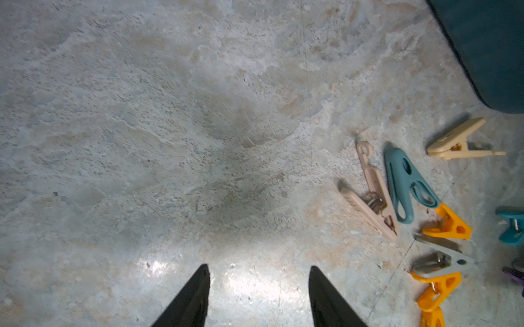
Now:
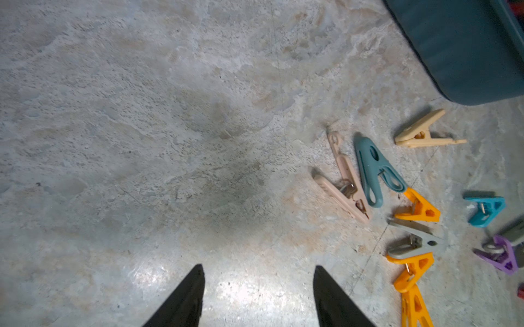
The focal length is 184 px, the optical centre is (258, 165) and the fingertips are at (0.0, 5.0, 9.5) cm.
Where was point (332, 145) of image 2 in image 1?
[361, 155]
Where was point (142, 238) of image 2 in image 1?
[161, 251]
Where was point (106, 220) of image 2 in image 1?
[125, 232]
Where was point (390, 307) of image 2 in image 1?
[412, 325]
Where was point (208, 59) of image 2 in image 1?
[231, 60]
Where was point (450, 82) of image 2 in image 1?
[492, 88]
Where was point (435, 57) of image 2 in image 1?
[480, 59]
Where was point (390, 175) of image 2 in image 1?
[422, 189]
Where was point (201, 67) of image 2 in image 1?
[223, 68]
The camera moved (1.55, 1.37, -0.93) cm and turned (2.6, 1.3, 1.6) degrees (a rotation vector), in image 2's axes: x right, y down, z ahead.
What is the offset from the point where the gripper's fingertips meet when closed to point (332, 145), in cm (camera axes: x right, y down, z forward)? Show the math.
Same point in image 1: (361, 155)
Lens distortion: small
Corrected for the turn = (361, 155) rotated by (-2.6, -1.3, -1.6) degrees = (355, 161)
Parallax in x = 355 - 332 = 23 px
Pixels from centre = 355 - 258 = 97 px
Depth = (focal length * move right - pixels from centre * move ahead) / parallax = (184 * 1.55 - 97 * (-0.93)) / 23 = (285.2 - (-90.21)) / 23 = 375.41 / 23 = 16.3 cm
Right of the camera = (x - centre x) * depth / focal length = (332 - 258) * 16.3 / 184 = 6.6 cm
Down from the camera = (y - centre y) * depth / focal length = (145 - 165) * 16.3 / 184 = -1.8 cm
Offset = (right, down, depth) - fingertips = (6.6, -1.8, 16.3) - (0.0, 5.0, 9.5) = (6.6, -6.8, 6.8) cm
Between the fingers? no
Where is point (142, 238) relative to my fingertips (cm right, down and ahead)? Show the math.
Same point in image 1: (161, 251)
Lens distortion: small
Corrected for the turn = (161, 251) rotated by (-2.6, -1.3, -1.6) degrees = (156, 265)
Parallax in y = 265 - 238 = 27 px
Pixels from centre = 265 - 165 = 100 px
Depth = (focal length * move down - pixels from centre * move ahead) / parallax = (184 * 1.37 - 100 * (-0.93)) / 27 = (252.08 - (-93)) / 27 = 345.08 / 27 = 12.8 cm
Right of the camera: about -8.1 cm
Down from the camera: about 4.8 cm
Offset = (right, down, depth) - fingertips = (-8.1, 4.8, 12.8) - (0.0, 5.0, 9.5) = (-8.1, -0.2, 3.3) cm
Between the fingers? no
